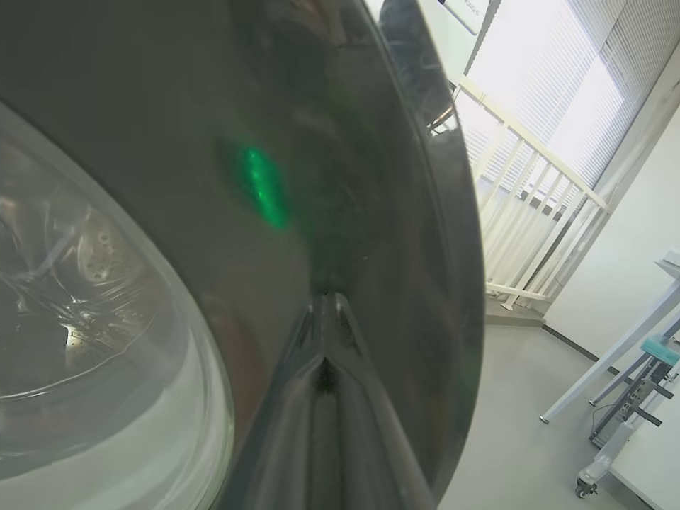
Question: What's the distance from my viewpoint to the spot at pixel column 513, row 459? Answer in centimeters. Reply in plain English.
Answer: From where the picture was taken, the spot at pixel column 513, row 459 is about 108 centimeters away.

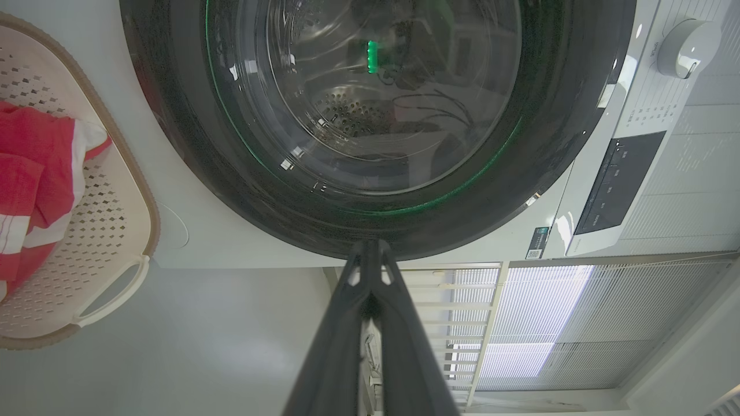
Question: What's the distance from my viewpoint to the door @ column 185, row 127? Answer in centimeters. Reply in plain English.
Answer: From where the picture was taken, the door @ column 185, row 127 is about 32 centimeters away.

